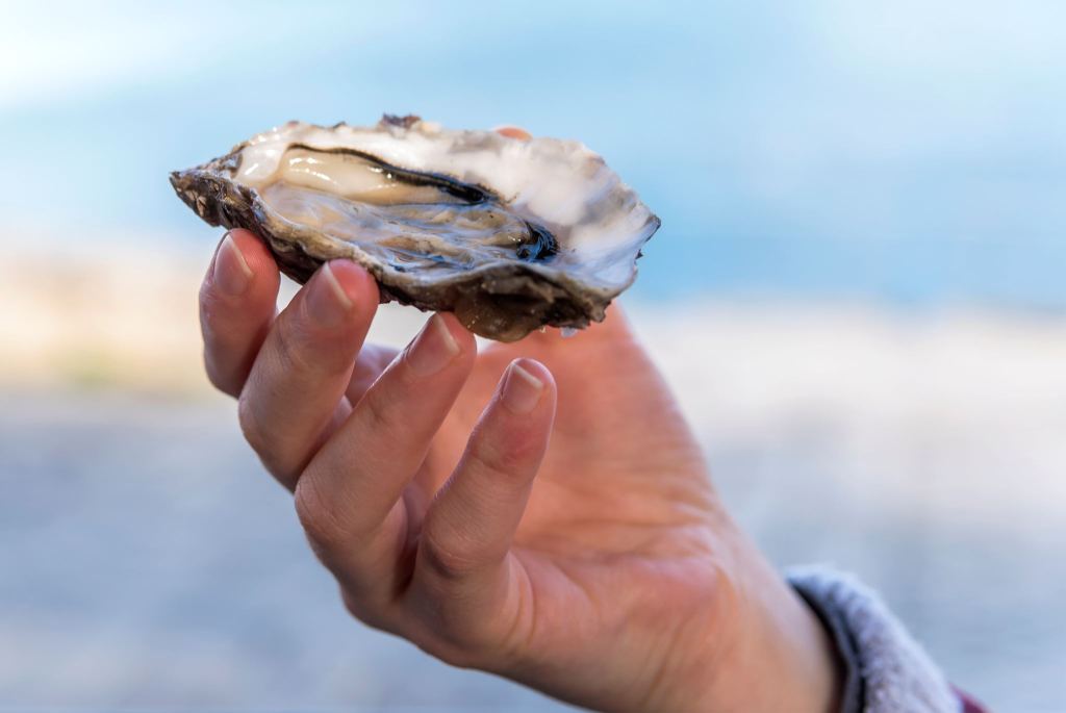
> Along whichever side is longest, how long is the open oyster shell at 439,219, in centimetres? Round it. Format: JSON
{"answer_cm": 9}
